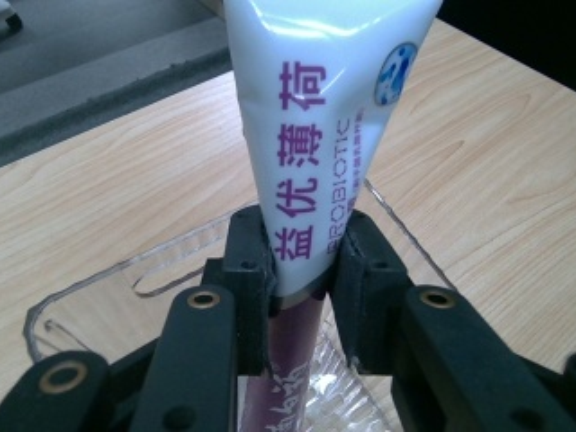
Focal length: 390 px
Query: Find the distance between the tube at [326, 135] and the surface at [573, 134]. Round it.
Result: About 35 centimeters.
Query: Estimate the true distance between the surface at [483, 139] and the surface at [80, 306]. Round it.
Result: About 32 centimeters.
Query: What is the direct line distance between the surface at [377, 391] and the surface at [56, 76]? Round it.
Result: About 148 centimeters.
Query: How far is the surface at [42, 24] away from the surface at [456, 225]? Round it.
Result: About 178 centimeters.
